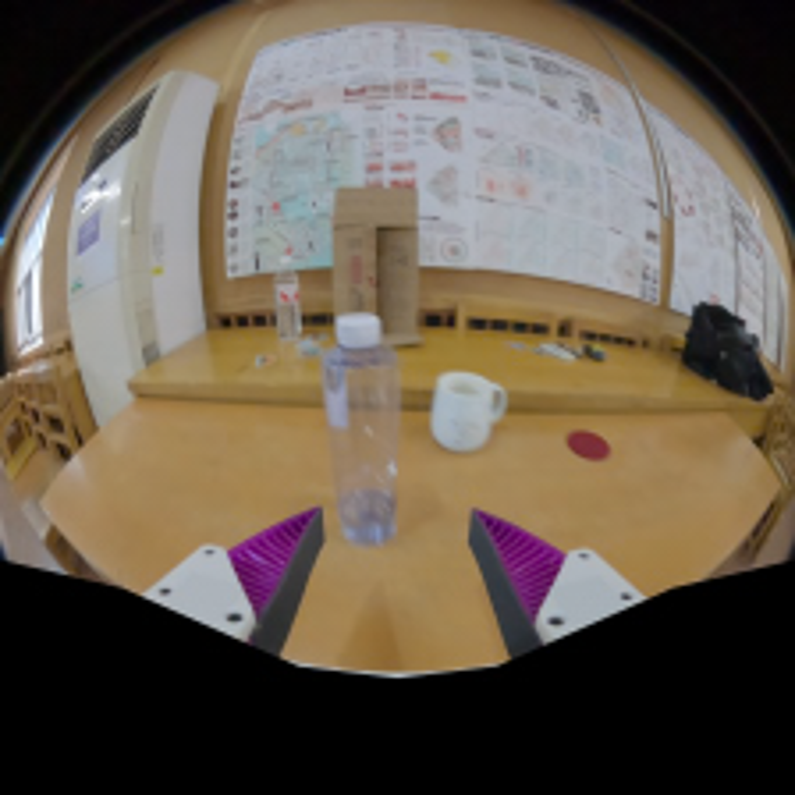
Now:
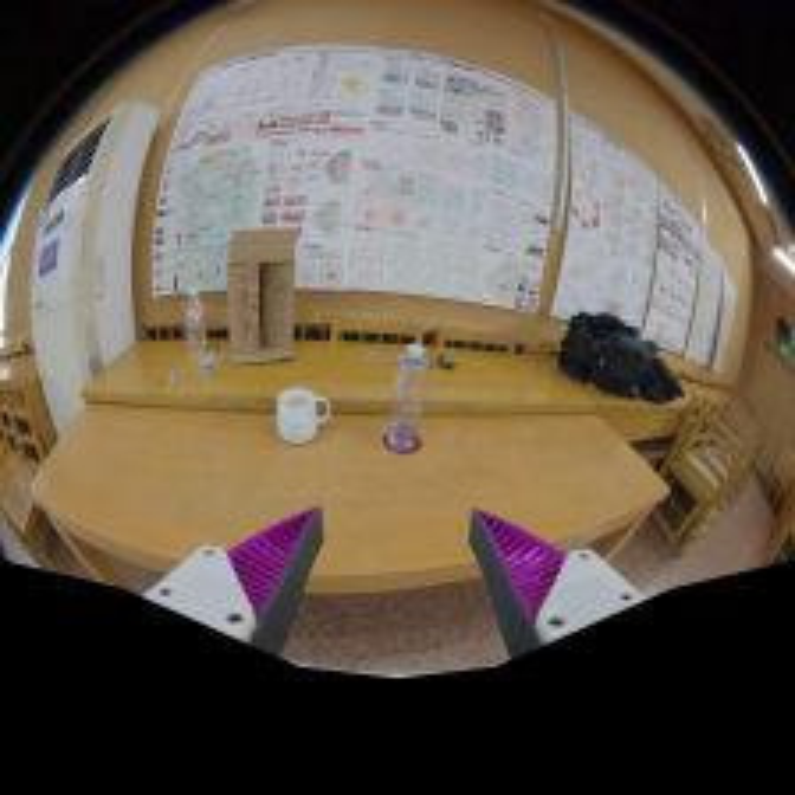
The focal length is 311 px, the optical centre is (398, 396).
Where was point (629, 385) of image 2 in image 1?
[742, 381]
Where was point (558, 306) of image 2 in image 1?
[675, 297]
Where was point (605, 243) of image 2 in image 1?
[701, 231]
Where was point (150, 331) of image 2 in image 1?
[224, 319]
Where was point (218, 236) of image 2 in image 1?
[310, 205]
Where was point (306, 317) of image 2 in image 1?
[425, 301]
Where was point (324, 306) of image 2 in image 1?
[446, 289]
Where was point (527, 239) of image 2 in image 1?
[643, 223]
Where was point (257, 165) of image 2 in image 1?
[351, 129]
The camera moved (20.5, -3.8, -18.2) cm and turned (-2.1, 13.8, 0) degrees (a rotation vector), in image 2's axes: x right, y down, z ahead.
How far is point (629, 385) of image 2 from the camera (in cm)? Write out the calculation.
In image 1: (742, 381)
Lens distortion: too large to triangulate
Estimated depth: about 103.4 cm
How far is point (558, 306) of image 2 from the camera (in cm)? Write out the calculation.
In image 1: (675, 297)
Lens distortion: too large to triangulate
Estimated depth: about 127.3 cm
